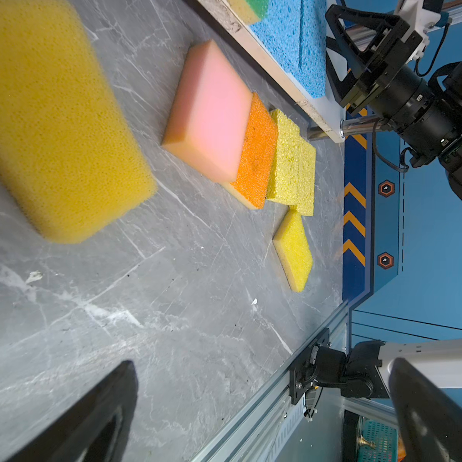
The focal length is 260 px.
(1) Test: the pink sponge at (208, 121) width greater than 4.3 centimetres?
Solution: Yes
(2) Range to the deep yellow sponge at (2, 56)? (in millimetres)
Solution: 120 millimetres
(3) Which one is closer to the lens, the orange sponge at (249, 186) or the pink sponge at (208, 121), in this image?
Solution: The pink sponge
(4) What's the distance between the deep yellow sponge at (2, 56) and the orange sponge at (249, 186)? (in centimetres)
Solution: 21.2 centimetres
